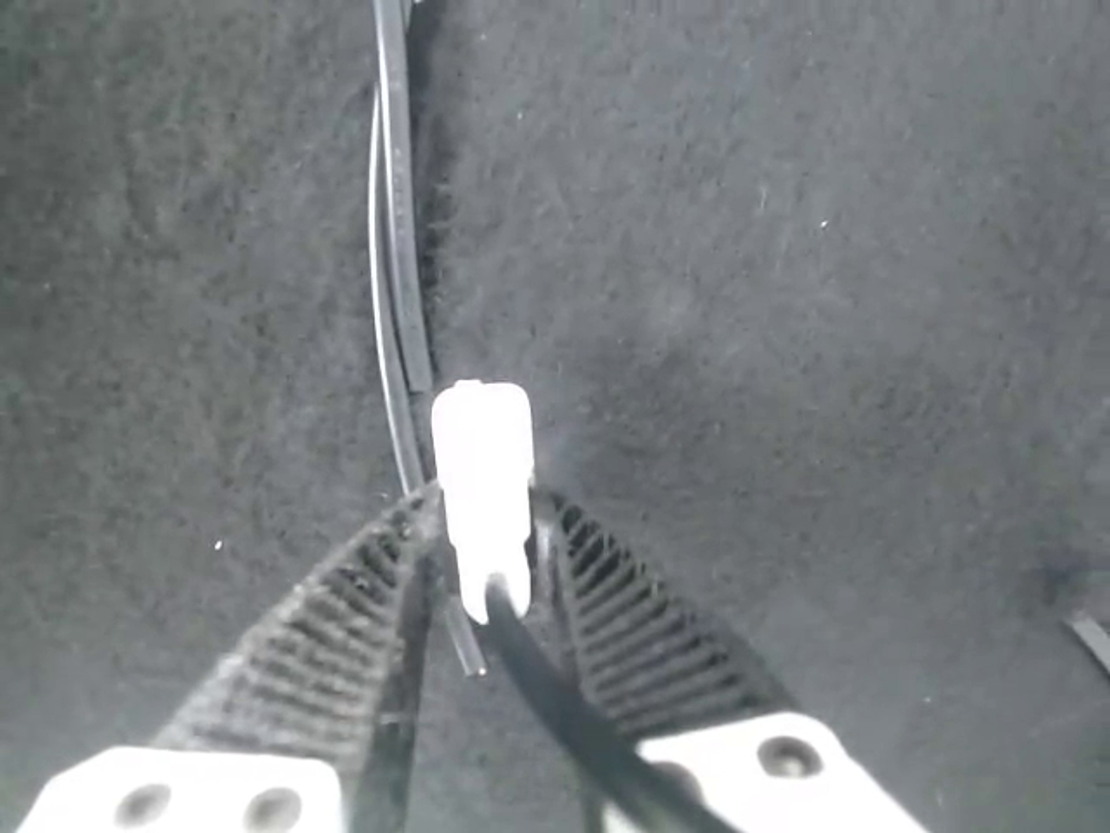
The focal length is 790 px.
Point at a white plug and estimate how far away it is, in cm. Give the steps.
Pixel: (479, 420)
Edge pixels: (445, 504), (528, 499)
Size in the image = √((528 - 445)² + (504 - 499)²) = 83 px
Physical size ≈ 1.3 cm
Distance from the camera = focal length × physical size / size in the image = 790 × 1.3 / 83 = 12.4 cm
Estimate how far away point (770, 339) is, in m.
0.153
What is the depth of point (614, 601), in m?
0.100
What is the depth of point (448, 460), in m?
0.123
